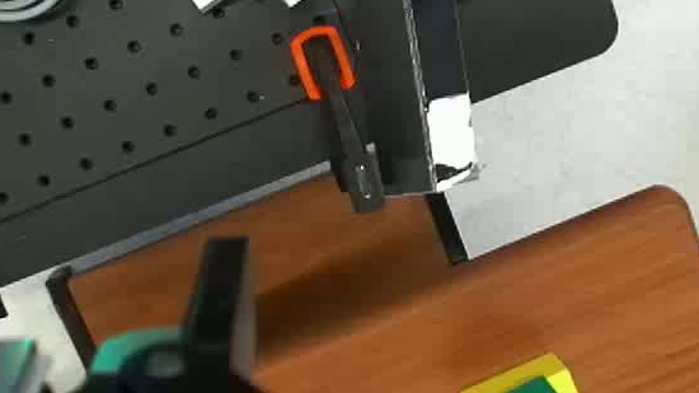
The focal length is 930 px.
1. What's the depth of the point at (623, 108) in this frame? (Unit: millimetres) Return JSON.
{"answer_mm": 1301}
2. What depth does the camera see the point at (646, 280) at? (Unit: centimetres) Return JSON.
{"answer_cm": 54.0}
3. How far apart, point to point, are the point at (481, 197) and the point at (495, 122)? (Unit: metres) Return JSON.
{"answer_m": 0.107}
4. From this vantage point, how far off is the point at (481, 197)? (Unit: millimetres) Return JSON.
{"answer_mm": 1304}
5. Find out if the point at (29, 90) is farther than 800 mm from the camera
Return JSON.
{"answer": false}
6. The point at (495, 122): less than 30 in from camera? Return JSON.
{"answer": false}
